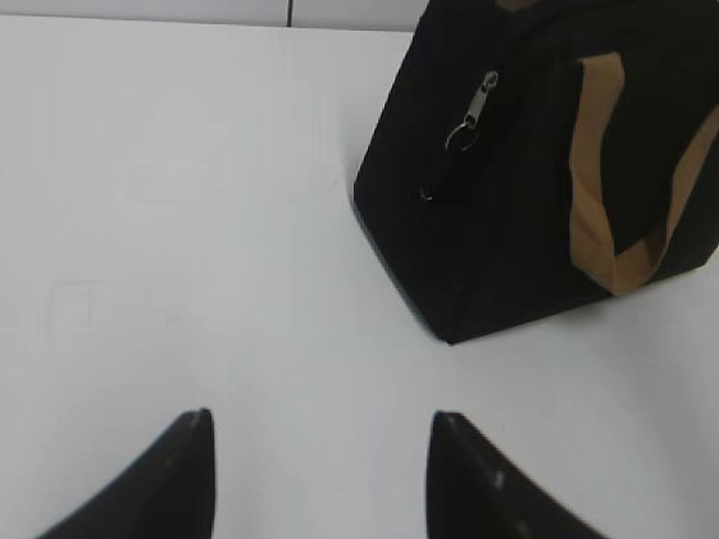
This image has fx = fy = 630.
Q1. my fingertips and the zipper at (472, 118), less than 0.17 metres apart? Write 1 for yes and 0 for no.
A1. 0

